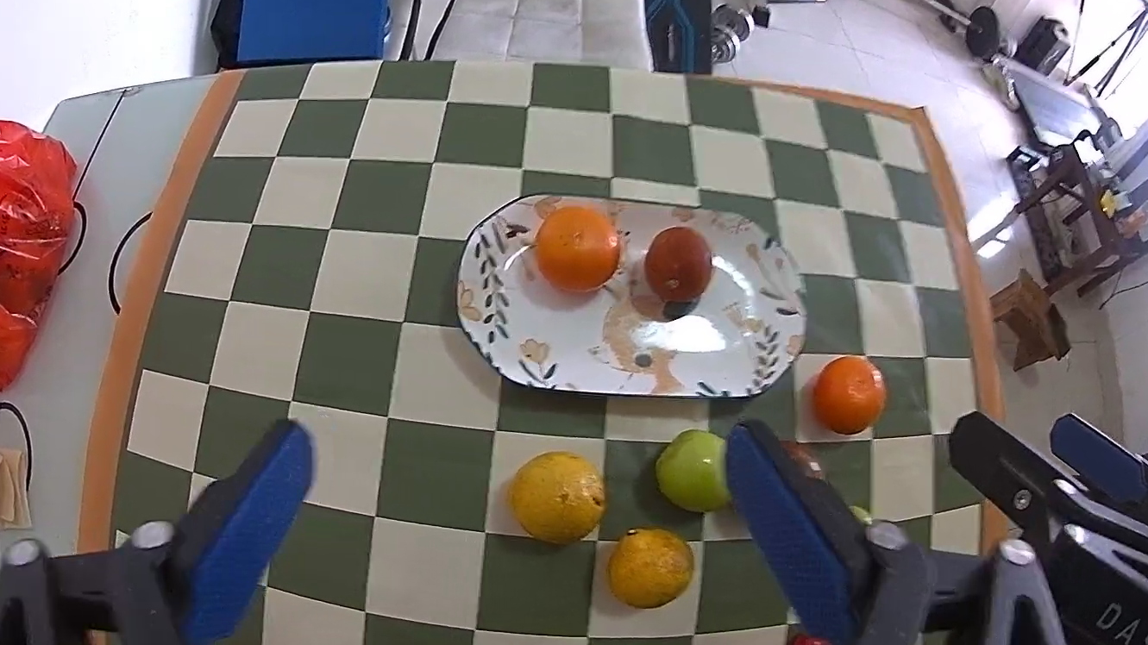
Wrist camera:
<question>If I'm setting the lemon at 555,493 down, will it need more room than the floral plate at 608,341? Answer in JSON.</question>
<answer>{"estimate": "no"}</answer>
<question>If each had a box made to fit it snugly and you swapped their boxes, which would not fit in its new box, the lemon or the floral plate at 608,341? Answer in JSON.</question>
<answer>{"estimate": "the floral plate"}</answer>
